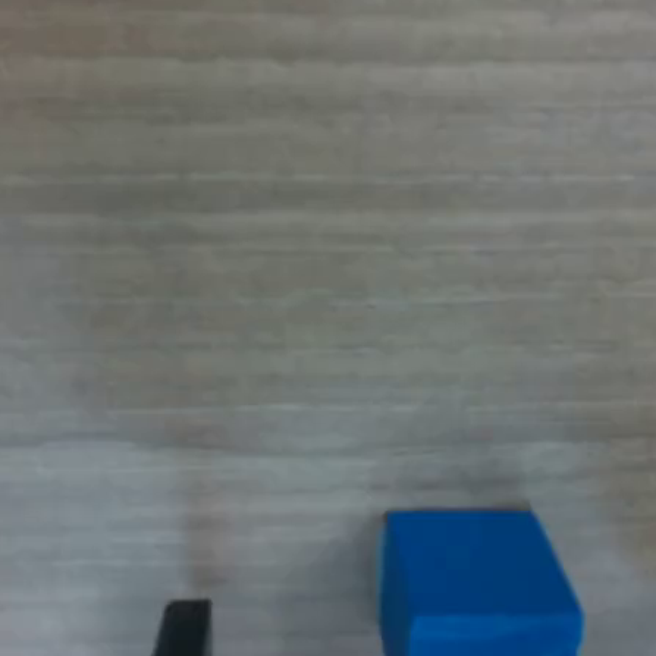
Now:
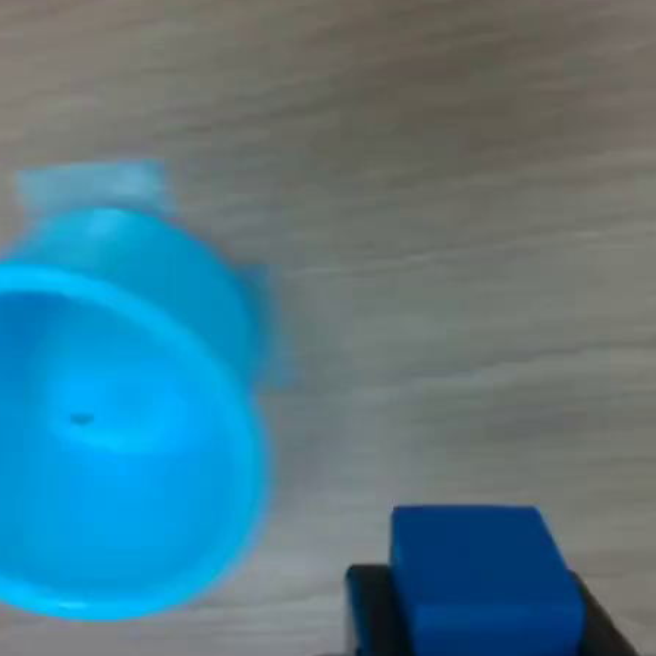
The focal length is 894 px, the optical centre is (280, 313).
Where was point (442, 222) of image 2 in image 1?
out of view
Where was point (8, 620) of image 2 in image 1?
out of view
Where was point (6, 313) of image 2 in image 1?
out of view
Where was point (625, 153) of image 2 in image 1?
[104, 64]
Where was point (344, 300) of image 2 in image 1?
out of view
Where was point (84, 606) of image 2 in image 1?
out of view
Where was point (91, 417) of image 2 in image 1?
out of view
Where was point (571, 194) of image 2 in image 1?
[2, 135]
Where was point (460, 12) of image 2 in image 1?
out of view
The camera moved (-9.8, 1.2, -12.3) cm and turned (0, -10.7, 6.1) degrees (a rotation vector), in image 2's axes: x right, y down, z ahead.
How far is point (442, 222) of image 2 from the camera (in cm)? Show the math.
Same point in image 1: out of view, so can't triangulate
Depth by eye ≈ 25.9 cm
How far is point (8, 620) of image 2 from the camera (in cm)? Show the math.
Same point in image 1: out of view, so can't triangulate
Depth by eye ≈ 33.7 cm
